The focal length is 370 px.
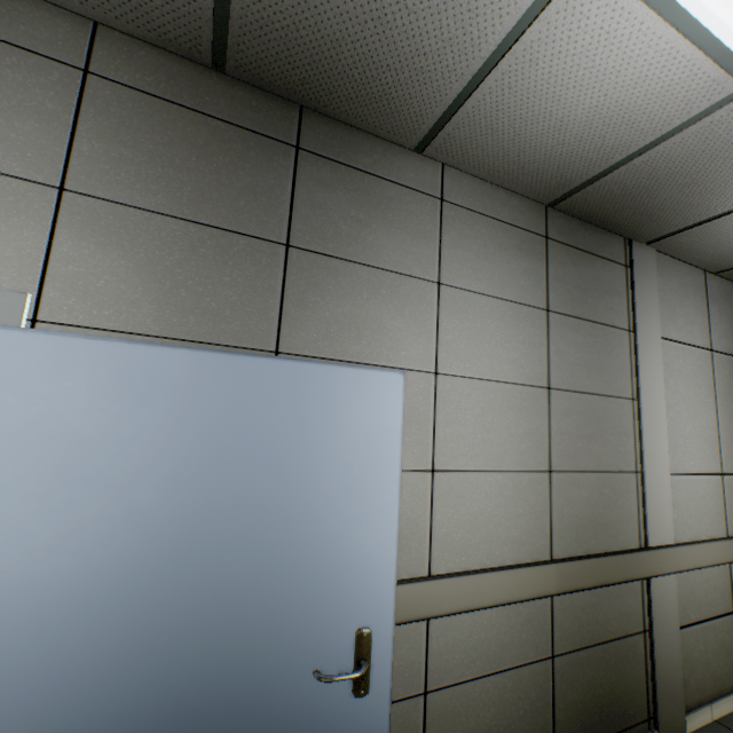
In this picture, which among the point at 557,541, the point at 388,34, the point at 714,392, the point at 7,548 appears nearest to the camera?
the point at 7,548

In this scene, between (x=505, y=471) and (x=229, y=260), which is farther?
(x=505, y=471)

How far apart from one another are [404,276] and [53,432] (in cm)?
153

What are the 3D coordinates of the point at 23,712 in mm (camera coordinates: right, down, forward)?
(-962, 971, 1027)

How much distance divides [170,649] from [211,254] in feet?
4.58

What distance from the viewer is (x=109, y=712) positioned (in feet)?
3.58

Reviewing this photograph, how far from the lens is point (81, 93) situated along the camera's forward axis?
4.51ft

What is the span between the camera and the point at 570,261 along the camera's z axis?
2434 mm

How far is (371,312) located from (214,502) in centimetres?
105

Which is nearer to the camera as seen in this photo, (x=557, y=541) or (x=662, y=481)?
(x=557, y=541)

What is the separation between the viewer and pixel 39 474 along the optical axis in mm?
1105

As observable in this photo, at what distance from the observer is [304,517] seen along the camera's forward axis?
1.34 meters

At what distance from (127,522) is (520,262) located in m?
2.30

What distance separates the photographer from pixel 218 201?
5.04ft

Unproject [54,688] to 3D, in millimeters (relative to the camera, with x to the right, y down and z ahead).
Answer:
(-899, 929, 1056)

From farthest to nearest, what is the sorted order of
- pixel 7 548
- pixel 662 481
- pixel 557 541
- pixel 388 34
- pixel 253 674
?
pixel 662 481 > pixel 557 541 > pixel 388 34 > pixel 253 674 > pixel 7 548

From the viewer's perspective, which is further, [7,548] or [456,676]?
[456,676]

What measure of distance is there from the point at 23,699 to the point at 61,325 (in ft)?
3.63

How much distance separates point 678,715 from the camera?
232cm

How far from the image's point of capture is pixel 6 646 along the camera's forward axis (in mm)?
1033

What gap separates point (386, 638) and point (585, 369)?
6.39 feet

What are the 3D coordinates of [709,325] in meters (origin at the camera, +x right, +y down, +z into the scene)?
(2.90, -0.34, 3.09)

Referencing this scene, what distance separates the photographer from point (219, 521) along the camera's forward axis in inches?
49.2
